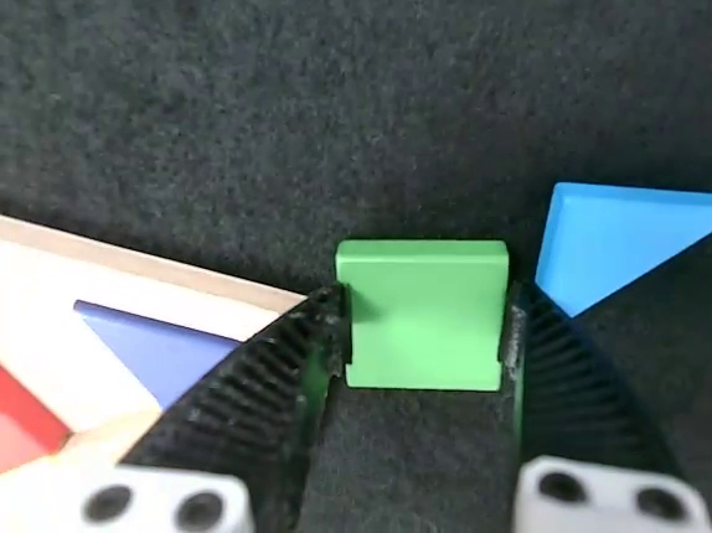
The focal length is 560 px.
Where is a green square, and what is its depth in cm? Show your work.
Pixel: (426, 298)
Edge pixels: (352, 315), (502, 315)
Size in pixels = 502 - 352 = 150 px
Physical size ~ 3.2 cm
Depth = focal length * physical size / size in pixels = 560 * 3.2 / 150 = 11.9 cm
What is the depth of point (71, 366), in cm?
13.8
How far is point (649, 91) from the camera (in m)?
0.106
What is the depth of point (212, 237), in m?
0.123
